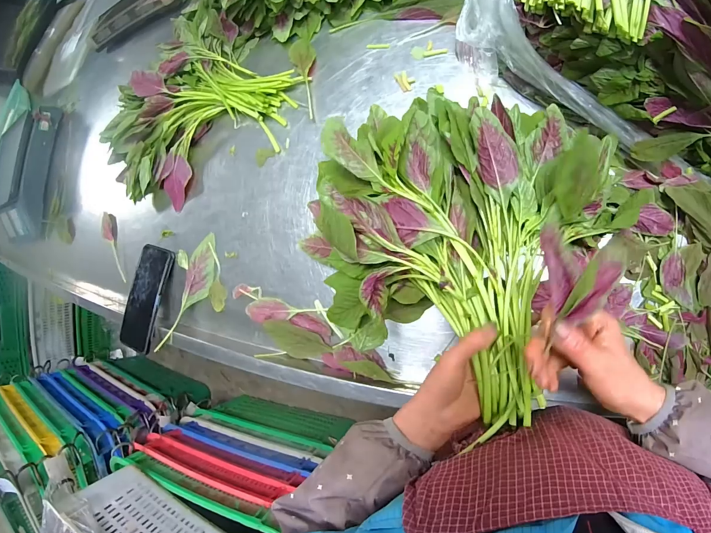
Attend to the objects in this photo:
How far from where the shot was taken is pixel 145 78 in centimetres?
47.0

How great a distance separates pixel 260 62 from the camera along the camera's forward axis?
1.659ft

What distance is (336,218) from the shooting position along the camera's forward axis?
0.35 m

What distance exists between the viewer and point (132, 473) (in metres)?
0.65

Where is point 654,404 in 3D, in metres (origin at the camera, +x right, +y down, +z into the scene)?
(0.228, 0.108, 0.198)

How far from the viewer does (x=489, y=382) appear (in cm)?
30.4

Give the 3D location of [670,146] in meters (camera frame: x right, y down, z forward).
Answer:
(0.346, -0.146, 0.281)

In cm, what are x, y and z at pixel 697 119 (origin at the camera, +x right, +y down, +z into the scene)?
(35.4, -17.1, 23.7)

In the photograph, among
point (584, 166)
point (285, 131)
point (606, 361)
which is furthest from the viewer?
point (285, 131)

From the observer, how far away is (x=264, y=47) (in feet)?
1.66

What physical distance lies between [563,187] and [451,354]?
177 millimetres

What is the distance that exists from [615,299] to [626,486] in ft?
0.84

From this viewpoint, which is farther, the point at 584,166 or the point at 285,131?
the point at 285,131

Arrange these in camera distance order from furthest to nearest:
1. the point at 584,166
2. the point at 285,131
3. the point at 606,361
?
the point at 285,131
the point at 584,166
the point at 606,361

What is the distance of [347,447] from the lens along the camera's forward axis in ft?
1.00

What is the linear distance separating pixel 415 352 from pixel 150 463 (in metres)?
0.81

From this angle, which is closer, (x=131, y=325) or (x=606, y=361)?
(x=606, y=361)

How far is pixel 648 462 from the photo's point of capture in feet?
0.58

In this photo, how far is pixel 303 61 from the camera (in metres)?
0.47

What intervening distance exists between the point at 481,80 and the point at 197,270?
46.3 cm

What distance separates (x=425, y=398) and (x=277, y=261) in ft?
0.87

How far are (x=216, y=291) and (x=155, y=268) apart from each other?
4.81 inches
